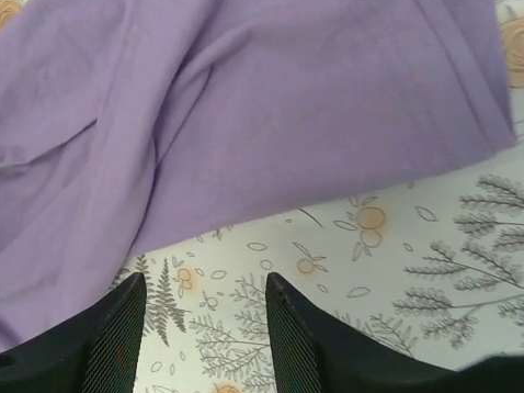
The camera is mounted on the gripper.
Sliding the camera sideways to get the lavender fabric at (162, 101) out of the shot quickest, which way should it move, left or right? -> Right
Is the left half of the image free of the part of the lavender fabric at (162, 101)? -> No
